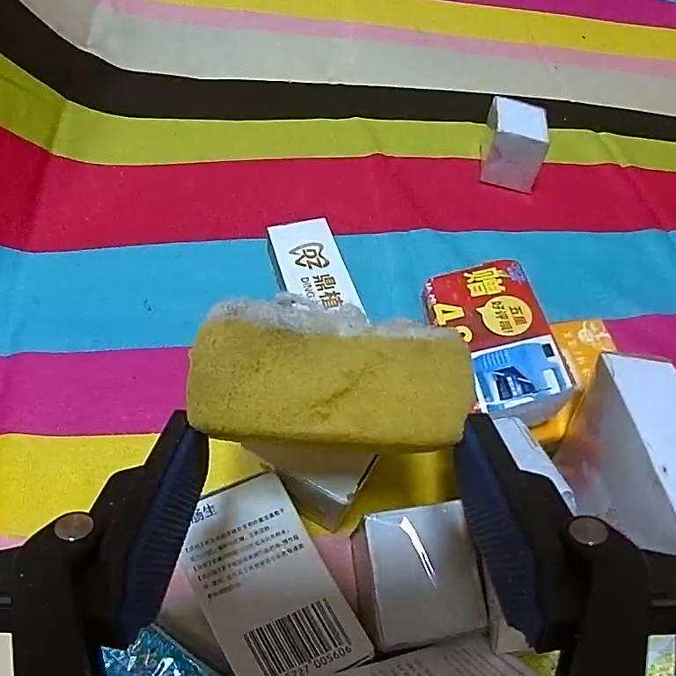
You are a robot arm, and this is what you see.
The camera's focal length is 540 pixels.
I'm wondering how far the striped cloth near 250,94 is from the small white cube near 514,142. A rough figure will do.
18 centimetres

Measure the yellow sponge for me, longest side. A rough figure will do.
6 centimetres

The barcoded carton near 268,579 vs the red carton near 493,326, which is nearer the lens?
the barcoded carton

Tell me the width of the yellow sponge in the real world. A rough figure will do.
3 centimetres

